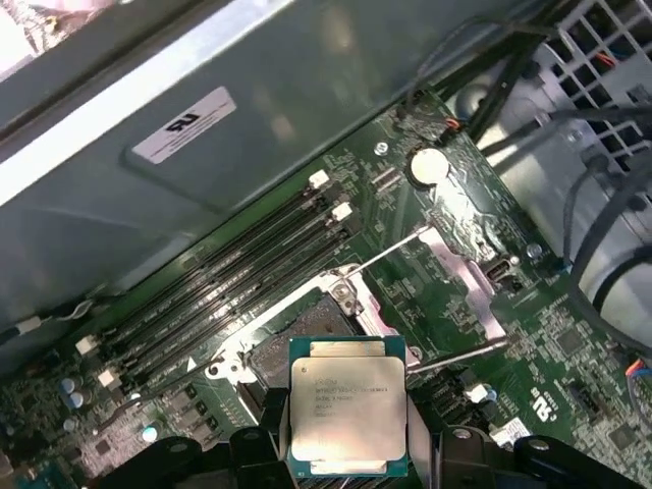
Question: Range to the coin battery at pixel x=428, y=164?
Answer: 21.8 cm

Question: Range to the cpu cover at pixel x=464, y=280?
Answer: 21.9 cm

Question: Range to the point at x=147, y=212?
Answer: 14.9 cm

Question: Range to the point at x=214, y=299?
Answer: 21.9 cm

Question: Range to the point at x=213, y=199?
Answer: 18.3 cm

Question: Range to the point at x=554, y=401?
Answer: 21.8 cm

